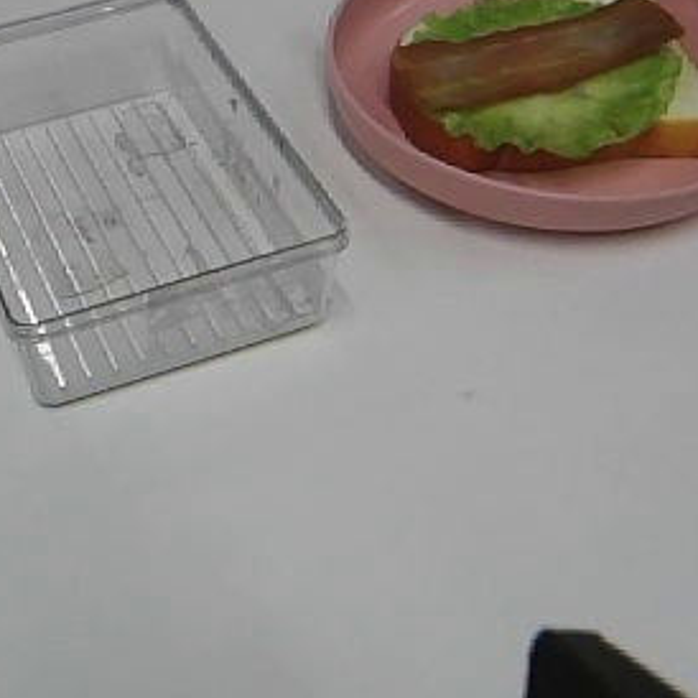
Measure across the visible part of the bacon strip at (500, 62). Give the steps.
Real size ≈ 12.8 cm
Edge pixels: (393, 87), (679, 23)
Size in the image = sqrt((679 - 393)^2 + (87 - 23)^2) = 293 px
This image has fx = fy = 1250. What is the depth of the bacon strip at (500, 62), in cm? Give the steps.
Distance from the camera = focal length * real size / size in the image = 1250 * 12.8 / 293 = 54.6 cm
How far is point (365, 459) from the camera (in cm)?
45.3
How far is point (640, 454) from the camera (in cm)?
45.0
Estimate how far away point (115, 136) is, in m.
0.58
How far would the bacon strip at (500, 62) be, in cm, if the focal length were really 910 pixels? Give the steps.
Distance from the camera = focal length * real size / size in the image = 910 * 12.8 / 293 = 39.8 cm
